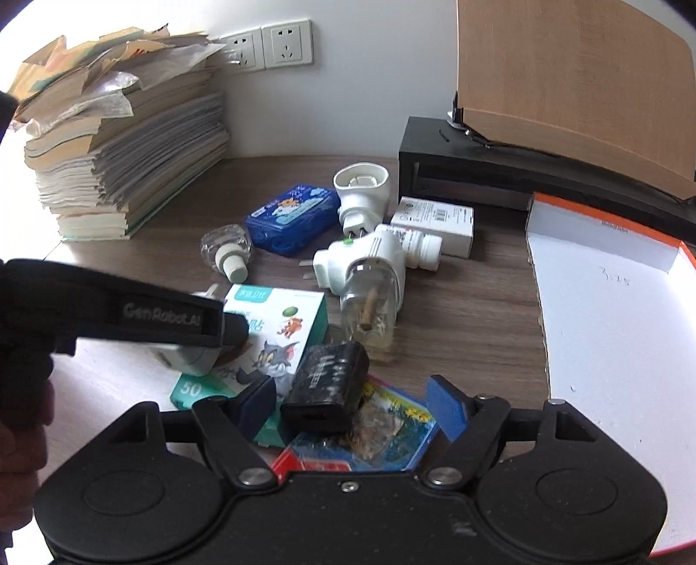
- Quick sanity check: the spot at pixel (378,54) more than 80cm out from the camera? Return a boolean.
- false
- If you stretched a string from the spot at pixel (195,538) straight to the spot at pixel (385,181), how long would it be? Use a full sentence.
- The 3D distance between the spot at pixel (195,538) and the spot at pixel (385,181) comes to 29.2cm.
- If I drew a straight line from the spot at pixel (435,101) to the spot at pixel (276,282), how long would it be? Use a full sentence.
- The direct distance between the spot at pixel (435,101) and the spot at pixel (276,282) works out to 37.8cm.
